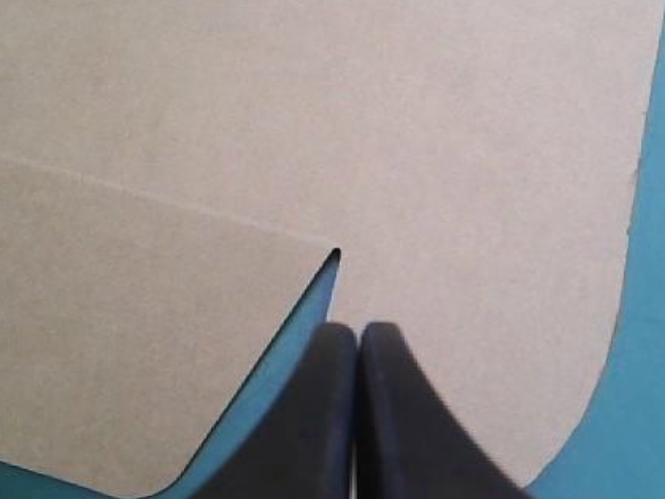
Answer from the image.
the depth at pixel x=656, y=477? No need to be exact. 0.27m.
Please determine how far apart pixel x=299, y=220 and the box located at x=286, y=51 are. No need to be exact. 0.07m.
Checking: how far is pixel x=137, y=96 from my camera right now? No need to be exact. 0.30m.
Taking depth into account, what's the distance between pixel x=283, y=297 and pixel x=656, y=477? No need to be exact. 0.14m.
distance camera pixel x=283, y=297
No need to be exact. 0.28m.
distance from camera to the box located at x=286, y=51? No need to be exact. 0.31m.
Depth reading at pixel x=302, y=253? No need to be exact. 0.28m.
